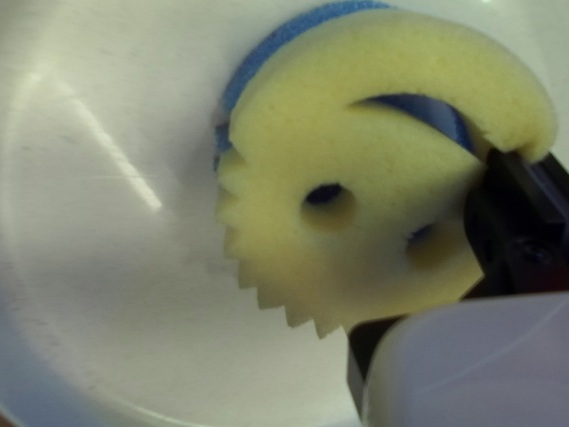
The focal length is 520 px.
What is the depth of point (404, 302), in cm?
16.5
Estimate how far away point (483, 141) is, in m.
0.14
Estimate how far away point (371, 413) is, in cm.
7.2
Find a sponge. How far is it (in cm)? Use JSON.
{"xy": [387, 151], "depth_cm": 13.9}
